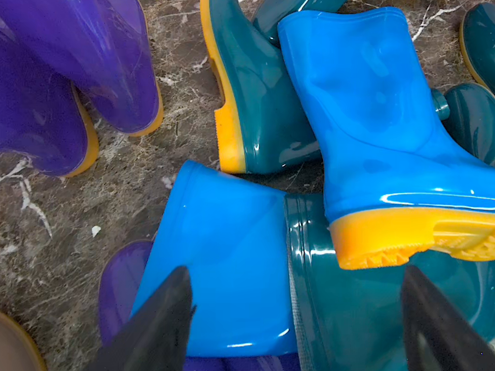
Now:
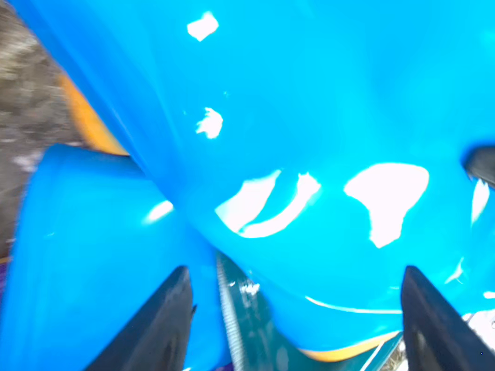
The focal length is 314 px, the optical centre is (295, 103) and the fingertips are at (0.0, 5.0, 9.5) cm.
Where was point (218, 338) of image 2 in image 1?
[285, 313]
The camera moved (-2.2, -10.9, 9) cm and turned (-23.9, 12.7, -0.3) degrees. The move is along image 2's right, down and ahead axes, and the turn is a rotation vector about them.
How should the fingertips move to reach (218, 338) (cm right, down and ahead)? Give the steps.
Match in image 1: (285, 313)
Lens distortion: small
Without the rotation = (285, 313) rotated by (23.9, -12.7, 0.3) degrees = (219, 160)
Disparity in y = 160 - 338 = -178 px
Pixels from centre = 160 - 103 = 57 px
Depth = (focal length * move down - pixels from centre * move ahead) / disparity = (314 * (-10.9) - 57 * 9) / (-178) = (-3422.6 - 513) / (-178) = -3935.6 / (-178) = 22.1 cm
Right of the camera ~ -5.4 cm
Down from the camera ~ 15.5 cm
From the fingertips = (right, down, depth) - fingertips = (-5.4, 15.5, 22.1) - (0.0, 5.0, 9.5) = (-5.4, 10.5, 12.6) cm
Would the fingertips close on that exact spot? no
